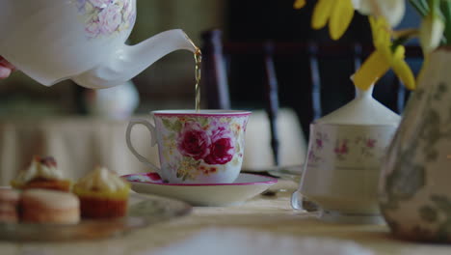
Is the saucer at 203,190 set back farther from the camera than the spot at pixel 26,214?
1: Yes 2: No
1: Yes
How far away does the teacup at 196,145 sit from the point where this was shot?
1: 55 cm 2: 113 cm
2: 113 cm
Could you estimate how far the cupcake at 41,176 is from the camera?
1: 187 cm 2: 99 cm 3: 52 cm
2: 99 cm
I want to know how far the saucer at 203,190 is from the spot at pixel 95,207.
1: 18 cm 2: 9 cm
1: 18 cm
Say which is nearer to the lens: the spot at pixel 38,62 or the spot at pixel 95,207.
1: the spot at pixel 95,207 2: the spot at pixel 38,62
1: the spot at pixel 95,207
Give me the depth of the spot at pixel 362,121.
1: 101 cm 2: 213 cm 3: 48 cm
1: 101 cm
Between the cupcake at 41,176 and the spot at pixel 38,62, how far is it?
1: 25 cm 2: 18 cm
2: 18 cm
